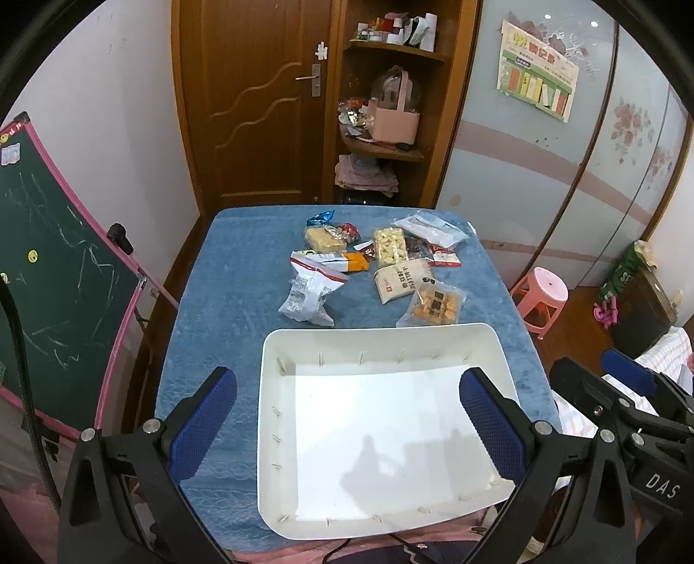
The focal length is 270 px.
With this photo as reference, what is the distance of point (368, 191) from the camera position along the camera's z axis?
3.947ft

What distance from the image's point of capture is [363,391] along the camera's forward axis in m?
0.357

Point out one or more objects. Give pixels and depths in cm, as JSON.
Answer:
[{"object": "pink plastic stool", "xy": [544, 299], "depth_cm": 105.5}, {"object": "wooden door", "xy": [260, 104], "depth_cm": 110.4}]

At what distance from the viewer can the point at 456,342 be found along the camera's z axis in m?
0.367

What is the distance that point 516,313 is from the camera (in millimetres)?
466

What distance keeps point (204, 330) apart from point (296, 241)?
0.264 m

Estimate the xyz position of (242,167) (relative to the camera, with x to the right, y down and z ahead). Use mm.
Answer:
(-615, -759, 1390)

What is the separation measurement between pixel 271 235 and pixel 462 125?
2.396 ft

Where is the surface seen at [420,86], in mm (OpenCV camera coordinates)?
(279, -769, 736)

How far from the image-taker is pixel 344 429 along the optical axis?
32.0 centimetres

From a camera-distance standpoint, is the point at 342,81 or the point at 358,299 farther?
the point at 342,81

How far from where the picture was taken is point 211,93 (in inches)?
39.27

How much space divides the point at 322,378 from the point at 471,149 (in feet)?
2.964

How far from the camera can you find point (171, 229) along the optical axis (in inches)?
48.59

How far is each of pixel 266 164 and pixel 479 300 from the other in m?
1.403

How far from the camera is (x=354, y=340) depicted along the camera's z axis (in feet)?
1.116

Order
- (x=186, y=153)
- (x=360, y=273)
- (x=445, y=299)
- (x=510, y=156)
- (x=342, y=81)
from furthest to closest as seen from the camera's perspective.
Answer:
(x=186, y=153)
(x=342, y=81)
(x=510, y=156)
(x=360, y=273)
(x=445, y=299)

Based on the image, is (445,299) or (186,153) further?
(186,153)
